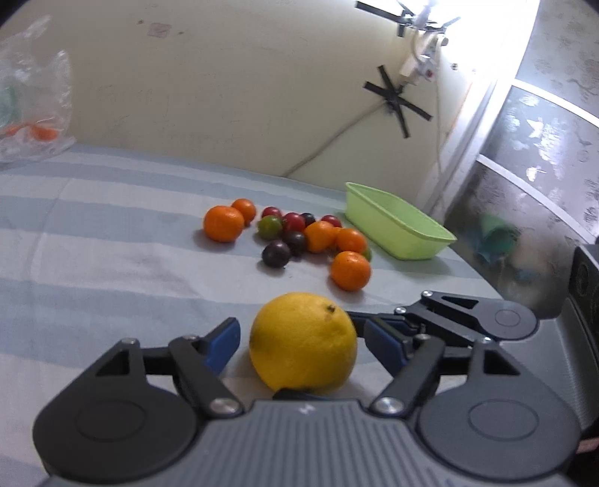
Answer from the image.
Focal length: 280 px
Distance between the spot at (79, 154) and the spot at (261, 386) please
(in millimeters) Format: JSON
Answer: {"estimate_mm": 408}
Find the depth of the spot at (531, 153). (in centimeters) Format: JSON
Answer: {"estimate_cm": 50.3}
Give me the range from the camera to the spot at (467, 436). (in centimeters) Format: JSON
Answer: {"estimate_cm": 4.3}
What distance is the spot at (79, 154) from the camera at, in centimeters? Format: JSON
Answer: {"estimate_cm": 29.1}
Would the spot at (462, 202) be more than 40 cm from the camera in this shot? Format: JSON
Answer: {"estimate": true}
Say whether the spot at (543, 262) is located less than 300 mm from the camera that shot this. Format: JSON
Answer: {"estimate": false}
